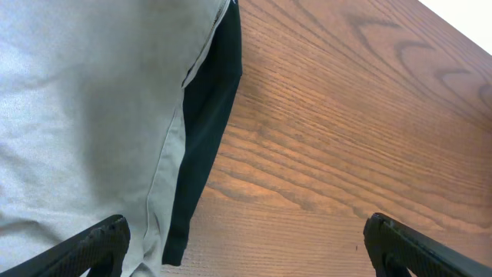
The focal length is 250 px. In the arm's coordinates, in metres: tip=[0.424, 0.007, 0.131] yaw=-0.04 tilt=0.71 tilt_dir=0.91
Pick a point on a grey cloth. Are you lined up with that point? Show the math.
Grey cloth: pixel (100, 57)
Spot straight below the gripper: (178, 191)
Offset right in the picture ≈ -0.063 m
Offset up in the picture ≈ 0.099 m
Picture right, in the arm's axes = (cos(yaw), sin(yaw)) = (cos(-0.04), sin(-0.04)) = (0.999, -0.040)
Picture up, in the arm's axes = (-sin(yaw), cos(yaw)) = (0.040, 0.999)
Move = offset right · picture right + offset up · picture up = -0.063 · (0.999, -0.040) + 0.099 · (0.040, 0.999) = (-0.059, 0.101) m
Target = tip + move = (0.424, 0.007) + (-0.059, 0.101) = (0.365, 0.108) m
Distance to move = √((-0.059)² + 0.101²) = 0.117 m
Lined up (within 0.02 m)? 0.117 ≥ 0.02, so no
